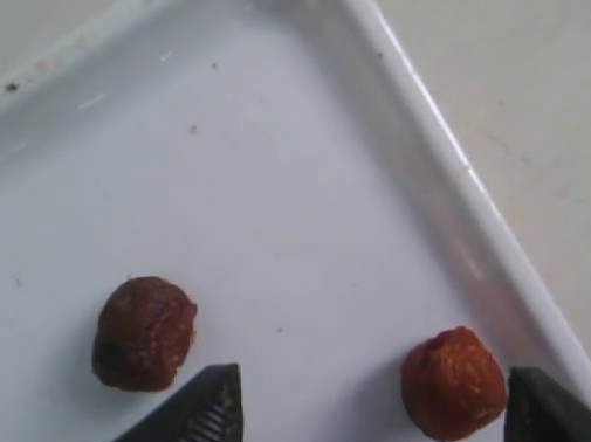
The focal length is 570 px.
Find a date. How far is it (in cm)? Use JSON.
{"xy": [453, 384], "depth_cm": 12.9}
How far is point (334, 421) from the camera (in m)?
0.152
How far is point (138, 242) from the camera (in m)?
0.147
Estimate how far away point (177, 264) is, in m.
0.148
